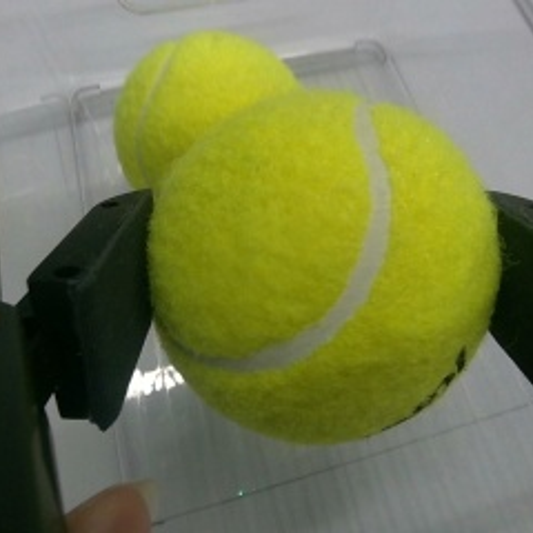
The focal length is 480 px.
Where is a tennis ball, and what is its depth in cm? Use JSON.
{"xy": [325, 245], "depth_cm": 7.7}
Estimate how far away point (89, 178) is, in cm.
19.8
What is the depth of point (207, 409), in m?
0.163
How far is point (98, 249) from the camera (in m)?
0.081
